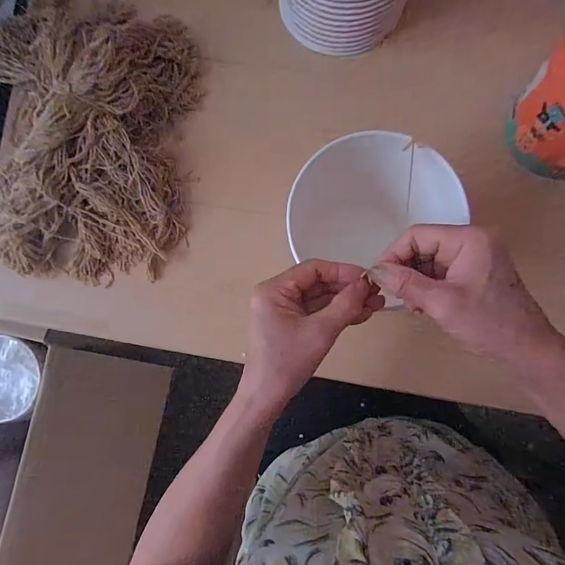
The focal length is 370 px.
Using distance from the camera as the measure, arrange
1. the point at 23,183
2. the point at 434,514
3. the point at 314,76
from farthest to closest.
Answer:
1. the point at 314,76
2. the point at 23,183
3. the point at 434,514

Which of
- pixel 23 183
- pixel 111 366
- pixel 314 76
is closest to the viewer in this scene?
pixel 23 183

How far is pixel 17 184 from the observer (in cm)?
46.7

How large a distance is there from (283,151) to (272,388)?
408mm

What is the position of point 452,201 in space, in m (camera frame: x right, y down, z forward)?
(0.156, -0.073, 0.362)

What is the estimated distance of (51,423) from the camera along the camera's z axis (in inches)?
25.80

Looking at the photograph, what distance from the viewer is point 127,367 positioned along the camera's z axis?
28.00 inches

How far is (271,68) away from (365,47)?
139 mm

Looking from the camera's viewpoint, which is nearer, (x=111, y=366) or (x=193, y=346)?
(x=193, y=346)

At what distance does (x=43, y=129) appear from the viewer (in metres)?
0.446

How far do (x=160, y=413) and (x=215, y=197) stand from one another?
0.490 meters

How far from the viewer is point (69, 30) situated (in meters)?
0.476

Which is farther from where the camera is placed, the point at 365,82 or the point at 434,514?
the point at 365,82

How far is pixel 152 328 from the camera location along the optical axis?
0.473 metres

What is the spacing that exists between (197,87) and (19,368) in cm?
60.0

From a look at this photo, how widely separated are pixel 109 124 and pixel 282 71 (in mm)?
277

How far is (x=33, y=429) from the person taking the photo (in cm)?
64.3

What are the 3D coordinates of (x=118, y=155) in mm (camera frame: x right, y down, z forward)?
(-201, -153, 463)

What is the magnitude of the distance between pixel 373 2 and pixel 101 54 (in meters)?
0.321

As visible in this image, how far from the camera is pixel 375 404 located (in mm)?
496

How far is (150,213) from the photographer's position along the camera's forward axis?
474mm

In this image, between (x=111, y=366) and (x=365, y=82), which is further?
(x=111, y=366)

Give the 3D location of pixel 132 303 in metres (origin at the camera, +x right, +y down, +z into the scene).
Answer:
(-0.200, 0.030, 0.480)
